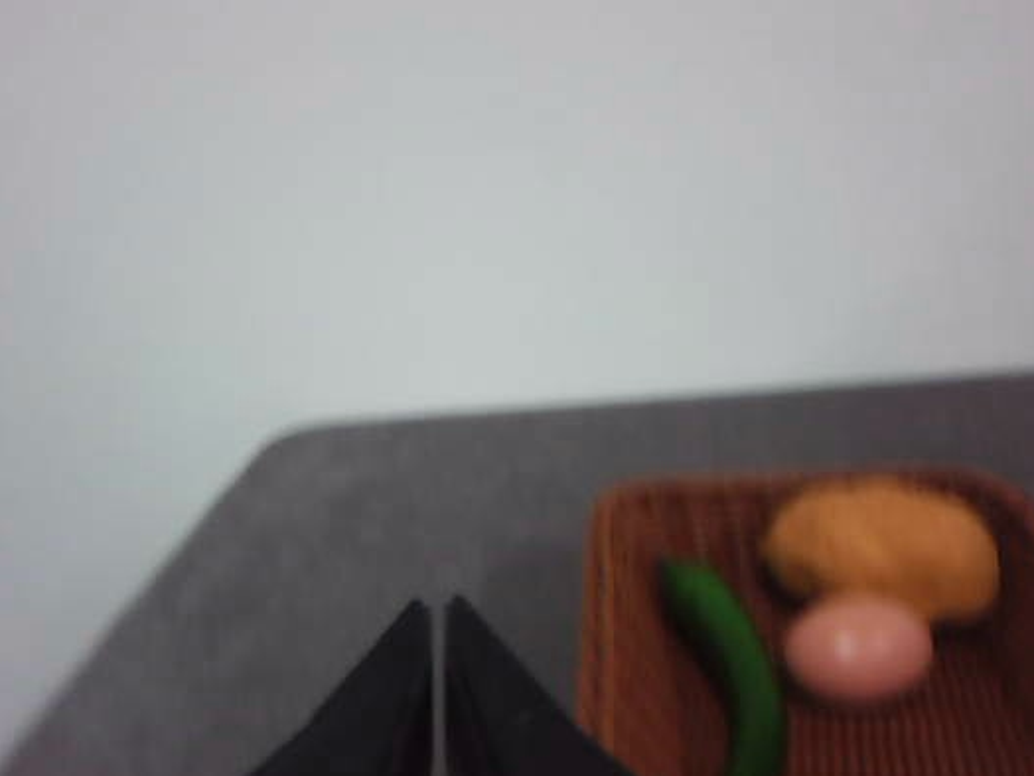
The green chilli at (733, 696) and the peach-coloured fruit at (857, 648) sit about 5.2 centimeters from each other.
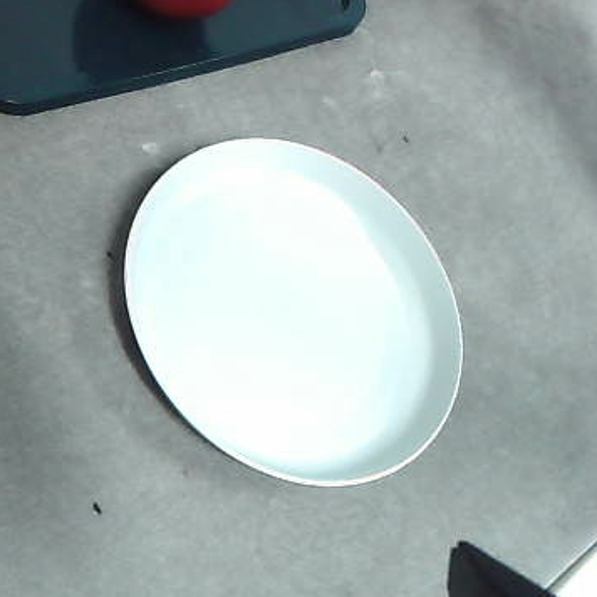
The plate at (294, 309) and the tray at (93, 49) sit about 17.3 centimeters from each other.
